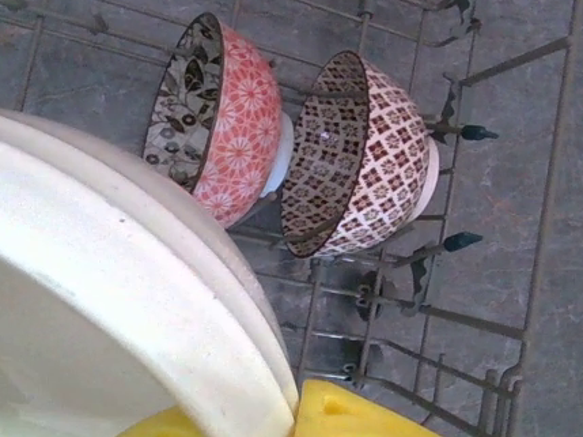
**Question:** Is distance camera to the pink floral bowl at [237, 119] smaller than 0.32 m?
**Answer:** Yep

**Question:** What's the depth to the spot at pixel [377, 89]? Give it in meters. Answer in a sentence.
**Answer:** From where the picture was taken, the spot at pixel [377, 89] is about 0.253 m away.

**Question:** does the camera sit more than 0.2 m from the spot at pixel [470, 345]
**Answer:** Yep

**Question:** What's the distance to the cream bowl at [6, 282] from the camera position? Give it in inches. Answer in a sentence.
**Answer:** From where the picture was taken, the cream bowl at [6, 282] is about 4.2 in away.

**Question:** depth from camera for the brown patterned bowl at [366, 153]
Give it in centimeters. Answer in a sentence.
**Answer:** From the lens, the brown patterned bowl at [366, 153] is about 24.1 cm away.

